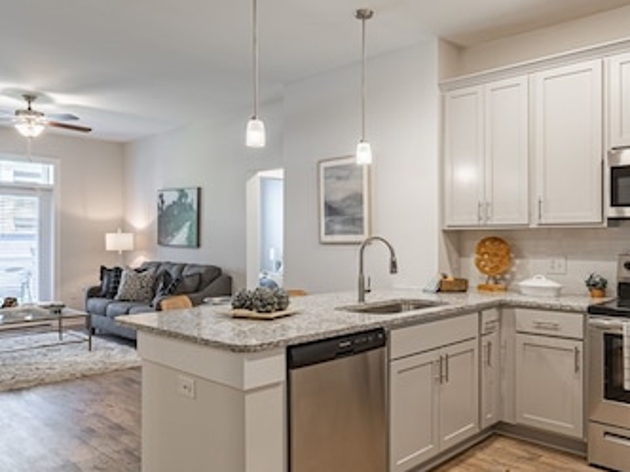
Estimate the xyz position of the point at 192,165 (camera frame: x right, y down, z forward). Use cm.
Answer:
(-167, -96, 756)

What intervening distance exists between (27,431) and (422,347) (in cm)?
275

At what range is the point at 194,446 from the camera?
2.24 meters

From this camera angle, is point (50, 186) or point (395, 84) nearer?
point (395, 84)

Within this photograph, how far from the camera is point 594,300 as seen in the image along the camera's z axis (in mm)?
3337

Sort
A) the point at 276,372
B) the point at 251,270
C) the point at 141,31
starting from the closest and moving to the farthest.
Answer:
the point at 276,372 → the point at 141,31 → the point at 251,270

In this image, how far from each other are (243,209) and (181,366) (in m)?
4.60

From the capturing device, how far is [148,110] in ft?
21.9

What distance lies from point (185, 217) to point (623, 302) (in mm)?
5801

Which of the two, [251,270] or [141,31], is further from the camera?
[251,270]

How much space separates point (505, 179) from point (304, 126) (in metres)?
2.01

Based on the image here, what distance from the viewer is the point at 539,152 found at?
142 inches

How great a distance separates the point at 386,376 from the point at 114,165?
735 centimetres

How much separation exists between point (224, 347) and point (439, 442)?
1578mm

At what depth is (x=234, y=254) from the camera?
6967mm

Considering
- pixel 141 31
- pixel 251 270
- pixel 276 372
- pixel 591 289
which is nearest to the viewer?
pixel 276 372

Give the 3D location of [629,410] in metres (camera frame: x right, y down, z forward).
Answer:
(1.70, 0.95, 2.88)

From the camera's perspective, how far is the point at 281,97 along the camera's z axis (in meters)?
5.99

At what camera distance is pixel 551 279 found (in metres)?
3.79

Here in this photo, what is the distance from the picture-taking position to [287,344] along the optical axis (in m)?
2.12

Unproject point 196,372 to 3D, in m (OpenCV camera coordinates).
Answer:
(-0.48, 0.55, 2.21)

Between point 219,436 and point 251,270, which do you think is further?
point 251,270

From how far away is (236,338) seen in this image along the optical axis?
6.78 ft
